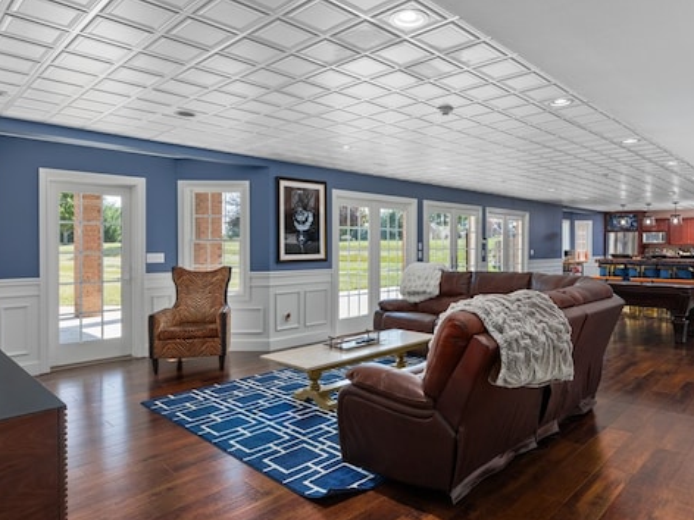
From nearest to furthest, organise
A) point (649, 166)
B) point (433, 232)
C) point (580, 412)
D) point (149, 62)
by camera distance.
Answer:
point (149, 62)
point (580, 412)
point (649, 166)
point (433, 232)

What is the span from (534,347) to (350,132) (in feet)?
9.50

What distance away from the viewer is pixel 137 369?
5.18m

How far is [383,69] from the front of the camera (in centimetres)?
293

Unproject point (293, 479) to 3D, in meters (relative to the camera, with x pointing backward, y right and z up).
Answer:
(-2.69, -0.28, -1.18)

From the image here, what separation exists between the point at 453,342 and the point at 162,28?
2.08 m

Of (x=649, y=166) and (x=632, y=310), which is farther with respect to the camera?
(x=632, y=310)

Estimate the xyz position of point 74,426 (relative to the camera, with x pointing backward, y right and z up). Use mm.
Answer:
(-3600, -1884, -1156)

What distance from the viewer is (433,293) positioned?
19.9 feet

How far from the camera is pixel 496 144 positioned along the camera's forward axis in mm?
4955

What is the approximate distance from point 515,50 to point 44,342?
198 inches

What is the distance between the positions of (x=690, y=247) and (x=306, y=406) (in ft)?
42.9

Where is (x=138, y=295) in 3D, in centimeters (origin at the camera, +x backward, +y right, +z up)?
(-570, -232, -40)

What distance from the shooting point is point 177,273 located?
545 centimetres

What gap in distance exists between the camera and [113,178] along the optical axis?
17.9 feet

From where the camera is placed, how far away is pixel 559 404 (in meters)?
3.09

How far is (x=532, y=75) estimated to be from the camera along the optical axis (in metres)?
2.93

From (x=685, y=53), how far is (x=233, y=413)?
146 inches

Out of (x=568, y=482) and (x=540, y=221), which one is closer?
(x=568, y=482)

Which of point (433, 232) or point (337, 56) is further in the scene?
point (433, 232)

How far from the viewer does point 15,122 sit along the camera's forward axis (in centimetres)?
433

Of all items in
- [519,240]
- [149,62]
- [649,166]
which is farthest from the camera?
[519,240]

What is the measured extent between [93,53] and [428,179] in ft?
18.4
